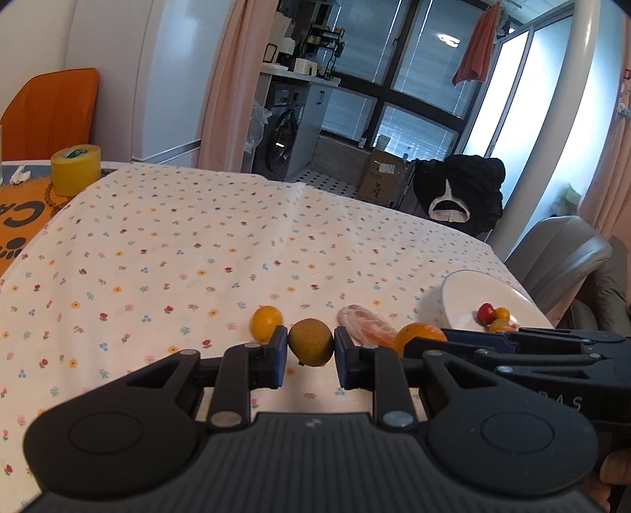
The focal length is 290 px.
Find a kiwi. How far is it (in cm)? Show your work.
Pixel: (310, 341)
Opposite edges: (311, 318), (311, 366)
Size in the image = 366 - 318 = 48 px
True size: about 2.4 cm
Depth = focal length * true size / size in the image = 290 * 2.4 / 48 = 14.5 cm
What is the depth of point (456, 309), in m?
0.29
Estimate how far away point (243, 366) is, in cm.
8.6
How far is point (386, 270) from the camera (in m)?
0.34
